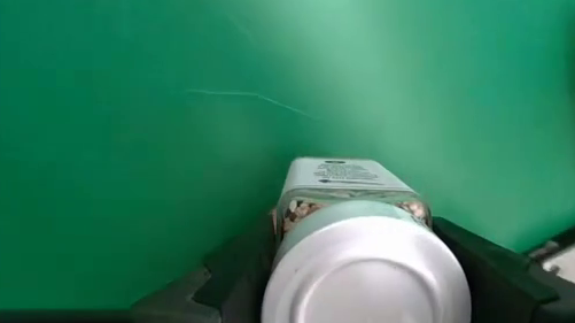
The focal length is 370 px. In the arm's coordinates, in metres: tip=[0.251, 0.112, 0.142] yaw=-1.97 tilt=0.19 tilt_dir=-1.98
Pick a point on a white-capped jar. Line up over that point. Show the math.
White-capped jar: pixel (362, 292)
Going straight down, the gripper lands at: (354, 231)
Error right in the picture: about -0.008 m, after correcting for the viewing angle (in raw pixels, the point is right of the landing spot)
Error up in the picture: about 0.007 m, after correcting for the viewing angle (in raw pixels, the point is below the landing spot)
Picture right, in the arm's axes = (cos(yaw), sin(yaw)) = (cos(-1.97), sin(-1.97)) = (-0.389, -0.921)
Picture up, in the arm's axes = (-sin(yaw), cos(yaw)) = (0.921, -0.389)
Move = error right * picture right + error up * picture up = -0.008 * (-0.389, -0.921) + 0.007 * (0.921, -0.389) = (0.010, 0.005) m
New position = tip + move = (0.251, 0.112) + (0.010, 0.005) = (0.261, 0.117) m
Distance to move = sqrt(0.010^2 + 0.005^2) = 0.011 m
Already lined up (within 0.02 m)? 0.011 < 0.02, so yes
